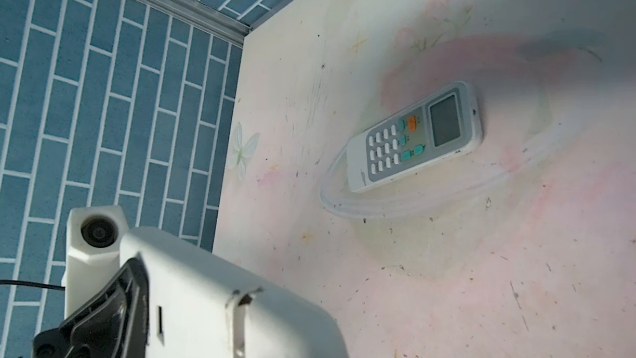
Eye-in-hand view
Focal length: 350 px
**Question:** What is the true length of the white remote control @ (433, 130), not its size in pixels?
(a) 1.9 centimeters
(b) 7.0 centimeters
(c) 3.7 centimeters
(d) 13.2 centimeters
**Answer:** (d) 13.2 centimeters

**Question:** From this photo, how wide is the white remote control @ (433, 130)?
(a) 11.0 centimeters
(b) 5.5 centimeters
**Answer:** (b) 5.5 centimeters

